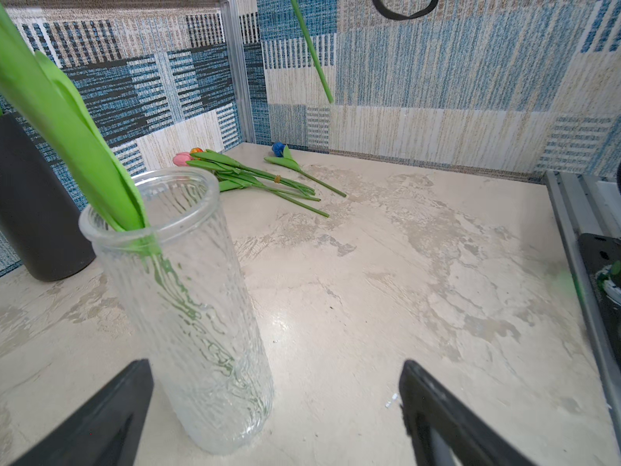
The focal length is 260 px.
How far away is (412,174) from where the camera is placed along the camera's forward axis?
58.1 cm

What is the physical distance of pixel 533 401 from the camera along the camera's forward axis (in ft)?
0.82

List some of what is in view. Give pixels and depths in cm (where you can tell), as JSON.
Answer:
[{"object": "blue tulip", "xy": [278, 148], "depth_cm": 69.5}, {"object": "glass vase", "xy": [188, 307]}]

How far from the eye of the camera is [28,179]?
0.28 m

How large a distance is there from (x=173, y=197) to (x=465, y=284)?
34.2 cm

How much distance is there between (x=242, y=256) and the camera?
0.39 m

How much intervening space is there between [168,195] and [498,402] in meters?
0.30

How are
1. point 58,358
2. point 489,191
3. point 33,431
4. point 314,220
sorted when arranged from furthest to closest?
point 489,191 > point 314,220 > point 58,358 > point 33,431

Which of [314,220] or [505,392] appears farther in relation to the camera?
[314,220]

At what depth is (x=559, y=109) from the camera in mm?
514

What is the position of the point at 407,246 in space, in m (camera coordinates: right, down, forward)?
(0.137, 0.017, 0.405)

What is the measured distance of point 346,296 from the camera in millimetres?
332

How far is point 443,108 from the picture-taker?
0.58 meters

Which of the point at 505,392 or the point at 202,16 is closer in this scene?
the point at 505,392

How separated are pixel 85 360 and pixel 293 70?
0.71 meters

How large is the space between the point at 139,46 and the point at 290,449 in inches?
27.35

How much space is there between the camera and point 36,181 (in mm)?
292

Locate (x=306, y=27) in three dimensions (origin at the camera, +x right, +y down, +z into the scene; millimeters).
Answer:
(-12, -424, 568)
